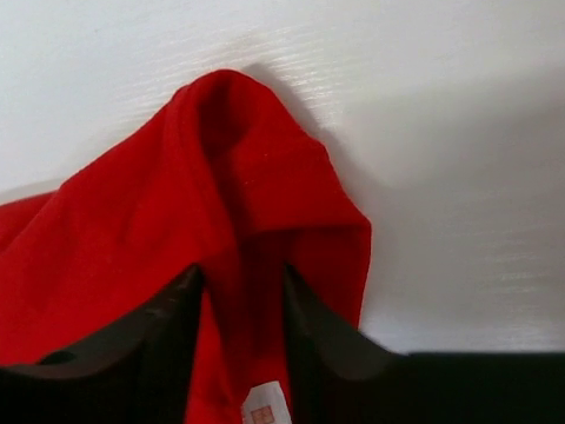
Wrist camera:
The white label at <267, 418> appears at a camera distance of 0.154 metres.
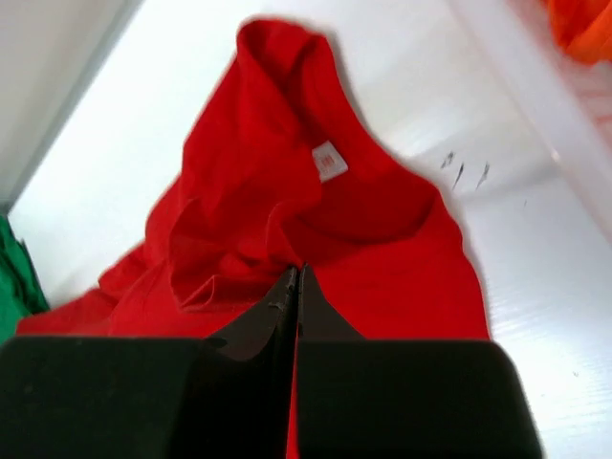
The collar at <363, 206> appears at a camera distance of 0.252 metres.
